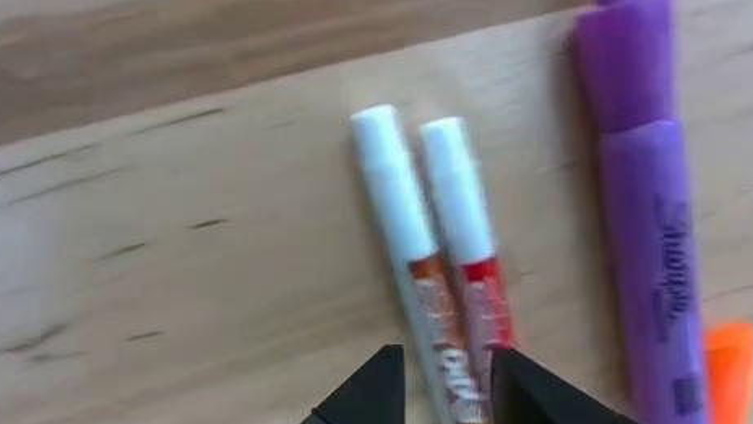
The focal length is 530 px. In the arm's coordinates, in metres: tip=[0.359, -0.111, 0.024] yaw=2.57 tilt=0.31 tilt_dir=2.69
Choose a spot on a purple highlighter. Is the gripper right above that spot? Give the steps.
Purple highlighter: pixel (648, 229)
Going straight down, the gripper lands at: (436, 350)
Gap right in the image ~ 0.047 m
Gap up in the image ~ 0.027 m
Image right, in the arm's axes = (cos(yaw), sin(yaw)) = (cos(2.57), sin(2.57)) = (-0.841, 0.541)
Image up, in the arm's axes = (-sin(yaw), cos(yaw)) = (-0.541, -0.841)
Move = gap right * image right + gap up * image up = 0.047 * (-0.841, 0.541) + 0.027 * (-0.541, -0.841) = (-0.054, 0.003) m
Goal = tip + move = (0.359, -0.111) + (-0.054, 0.003) = (0.305, -0.108) m
Length of the move = sqrt((-0.054)**2 + 0.003**2) = 0.054 m
Lined up (within 0.02 m)? 0.054 >= 0.02, so no
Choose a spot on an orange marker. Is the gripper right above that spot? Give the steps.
Orange marker: pixel (727, 376)
Going straight down, the gripper lands at: (436, 350)
Gap right in the image ~ 0.087 m
Gap up in the image ~ -0.019 m
Image right, in the arm's axes = (cos(yaw), sin(yaw)) = (cos(2.57), sin(2.57)) = (-0.841, 0.541)
Image up, in the arm's axes = (-sin(yaw), cos(yaw)) = (-0.541, -0.841)
Move = gap right * image right + gap up * image up = 0.087 * (-0.841, 0.541) + (-0.019) * (-0.541, -0.841) = (-0.063, 0.063) m
Goal = tip + move = (0.359, -0.111) + (-0.063, 0.063) = (0.296, -0.048) m
Length of the move = sqrt((-0.063)**2 + 0.063**2) = 0.089 m
Lined up (within 0.02 m)? 0.089 >= 0.02, so no
